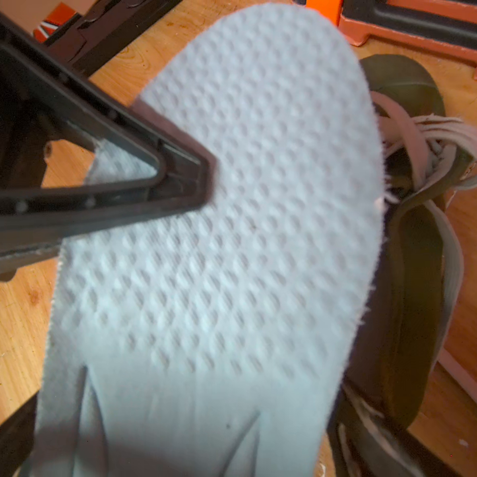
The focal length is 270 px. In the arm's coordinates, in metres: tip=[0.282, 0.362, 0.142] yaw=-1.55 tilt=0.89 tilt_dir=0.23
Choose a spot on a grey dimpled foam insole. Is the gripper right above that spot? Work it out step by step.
Grey dimpled foam insole: at (206, 313)
Spot straight below the gripper: (201, 385)
Gap right in the picture ≈ 0.010 m
Gap up in the picture ≈ 0.019 m
Picture right, in the arm's axes = (cos(yaw), sin(yaw)) = (cos(-1.55), sin(-1.55)) = (0.021, -1.000)
Picture up, in the arm's axes = (-sin(yaw), cos(yaw)) = (1.000, 0.021)
Move = gap right × picture right + gap up × picture up = 0.010 × (0.021, -1.000) + 0.019 × (1.000, 0.021) = (0.019, -0.010) m
New position = tip + move = (0.282, 0.362) + (0.019, -0.010) = (0.301, 0.352) m
Length of the move = √(0.019² + (-0.010)²) = 0.021 m
Lined up (within 0.02 m)? 0.021 ≥ 0.02, so no
